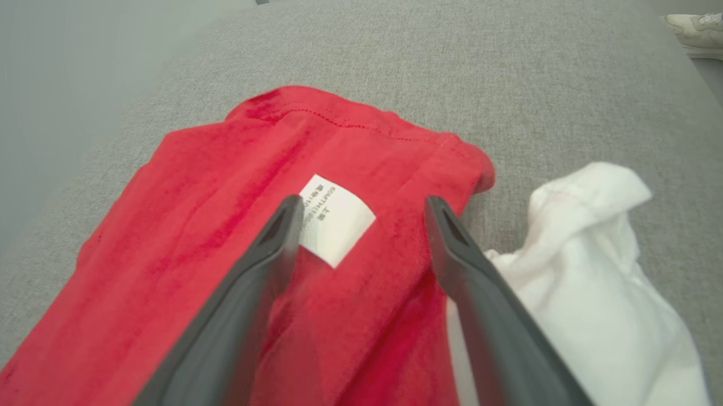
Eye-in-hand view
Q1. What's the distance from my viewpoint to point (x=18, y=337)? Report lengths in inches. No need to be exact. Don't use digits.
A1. five inches

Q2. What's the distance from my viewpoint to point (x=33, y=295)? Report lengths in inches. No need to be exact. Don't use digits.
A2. six inches

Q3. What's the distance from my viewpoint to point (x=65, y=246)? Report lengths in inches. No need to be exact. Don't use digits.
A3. seven inches

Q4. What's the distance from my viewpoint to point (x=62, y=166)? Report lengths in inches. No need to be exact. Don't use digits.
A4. nine inches

